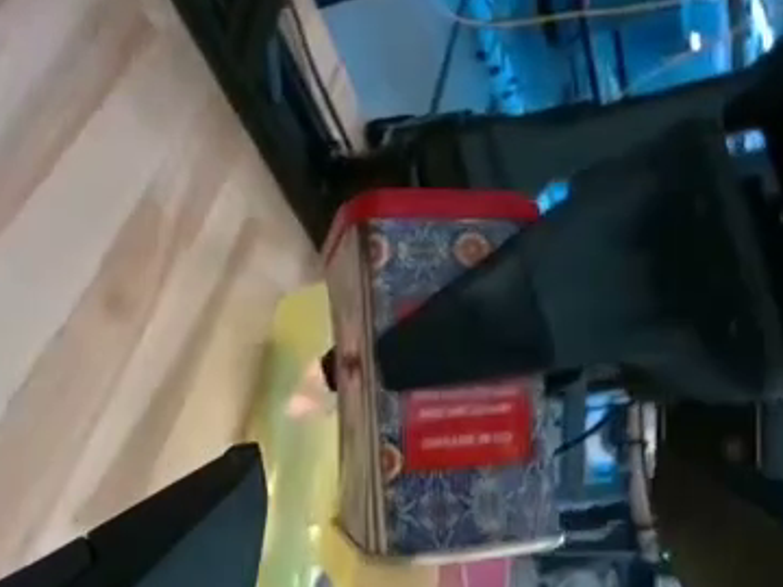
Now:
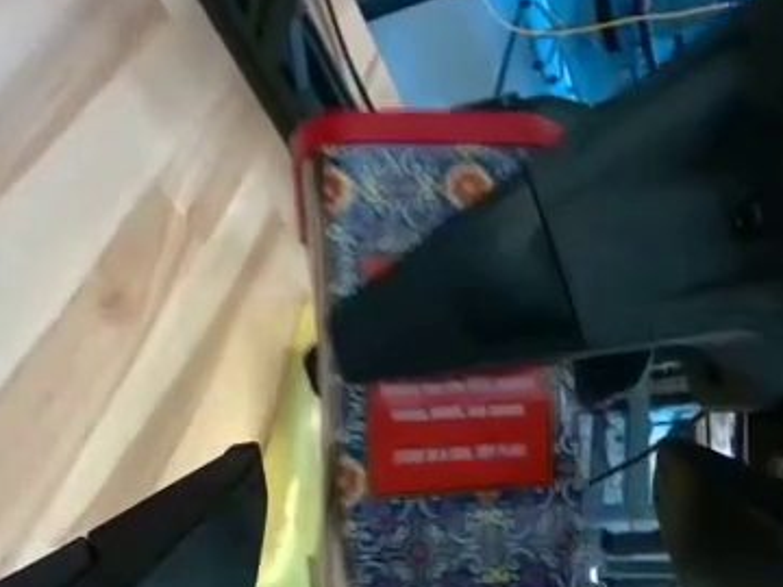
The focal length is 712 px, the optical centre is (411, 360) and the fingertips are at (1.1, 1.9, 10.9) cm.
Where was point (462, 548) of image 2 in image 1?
[468, 507]
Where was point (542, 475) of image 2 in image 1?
[522, 455]
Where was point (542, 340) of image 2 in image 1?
[526, 360]
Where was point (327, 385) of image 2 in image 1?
[366, 390]
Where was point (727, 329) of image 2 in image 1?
[650, 354]
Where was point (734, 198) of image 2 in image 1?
[654, 268]
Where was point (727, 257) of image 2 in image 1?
[650, 306]
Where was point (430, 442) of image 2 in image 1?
[445, 432]
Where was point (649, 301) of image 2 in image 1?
[598, 335]
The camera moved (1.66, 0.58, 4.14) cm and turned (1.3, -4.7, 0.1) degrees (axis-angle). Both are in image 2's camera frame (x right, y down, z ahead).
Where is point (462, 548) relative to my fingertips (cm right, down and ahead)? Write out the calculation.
Same point in image 1: (468, 507)
Lens distortion: small
Without the rotation = (468, 507) rotated by (-1.3, 4.7, -0.1) degrees = (528, 525)
Shift in x = 528 - 462 = 66 px
Pixels from centre = 528 - 411 = 117 px
Depth = (focal length × move right - pixels from centre × move ahead) / shift = (712 × 1.66 - 117 × 4.14) / 66 = (1181.92 - 484.38) / 66 = 697.54 / 66 = 10.6 cm
Right of the camera = (x - centre x) × depth / focal length = (462 - 411) × 10.6 / 712 = 0.8 cm
Down from the camera = (y - centre y) × depth / focal length = (548 - 360) × 10.6 / 712 = 2.8 cm
Offset = (right, down, depth) - fingertips = (0.8, 2.8, 10.6) - (1.1, 1.9, 10.9) = (-0.3, 0.9, -0.3) cm
Between the fingers? yes
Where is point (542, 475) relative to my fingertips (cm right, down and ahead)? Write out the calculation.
Same point in image 1: (522, 455)
Lens distortion: small
Without the rotation = (522, 455) rotated by (-1.3, 4.7, -0.1) degrees = (583, 473)
Shift in x = 583 - 542 = 41 px
Pixels from centre = 583 - 411 = 172 px
Depth = (focal length × move right - pixels from centre × move ahead) / shift = (712 × 1.66 - 172 × 4.14) / 41 = (1181.92 - 712.08) / 41 = 469.84 / 41 = 11.5 cm
Right of the camera = (x - centre x) × depth / focal length = (542 - 411) × 11.5 / 712 = 2.1 cm
Down from the camera = (y - centre y) × depth / focal length = (475 - 360) × 11.5 / 712 = 1.9 cm
Offset = (right, down, depth) - fingertips = (2.1, 1.9, 11.5) - (1.1, 1.9, 10.9) = (1.0, 0.0, 0.6) cm
Between the fingers? yes
